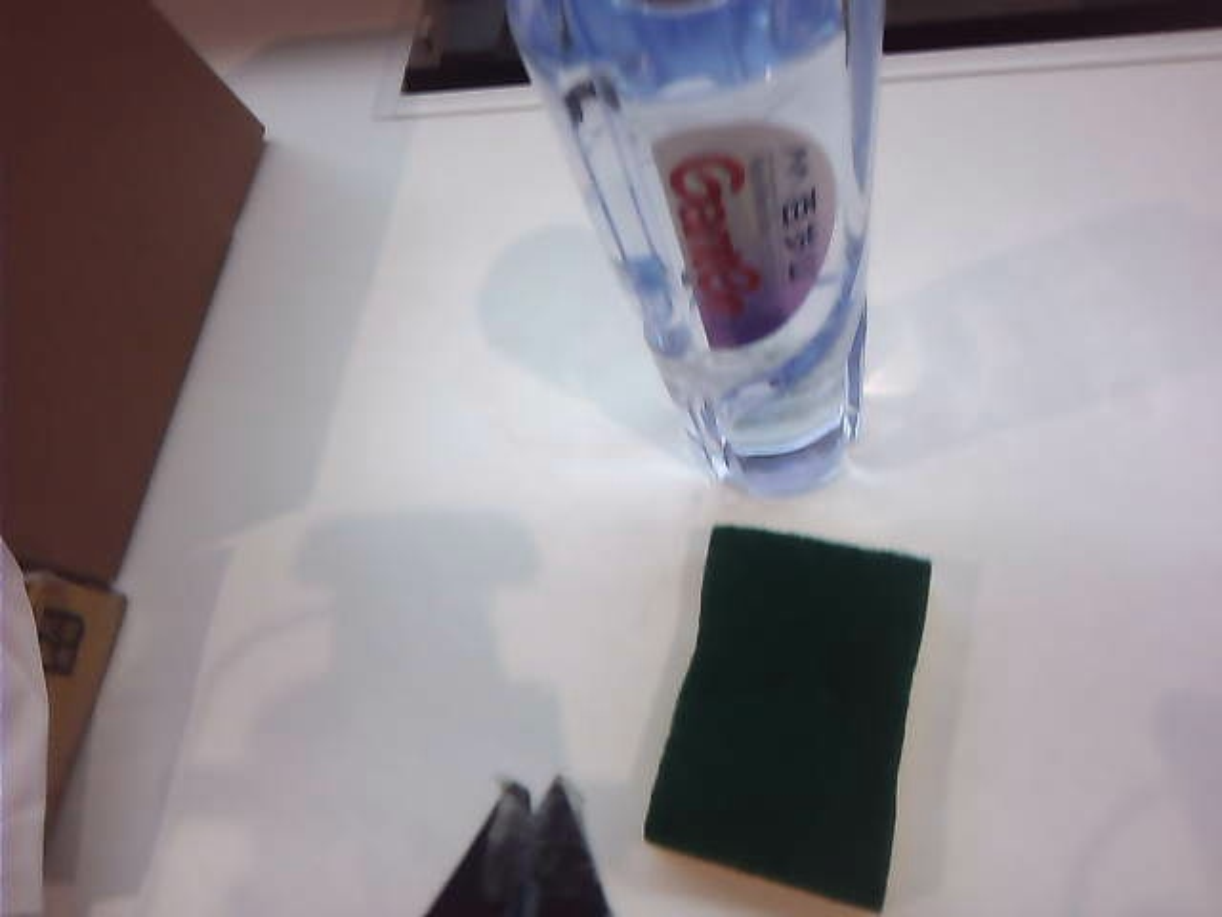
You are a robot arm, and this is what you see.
What does the sponge measure lengthwise?
1) 9 inches
2) 6 inches
3) 15 inches
4) 4 inches

4) 4 inches

How far off is the sponge from whoever took this picture?
1) 15 inches
2) 29 inches
3) 10 inches
4) 21 inches

3) 10 inches

Wider than 1.6 inches? I mean the sponge.
1) No
2) Yes

2) Yes

What's the camera depth reading for the bottle?
1) 6 inches
2) 12 inches

1) 6 inches

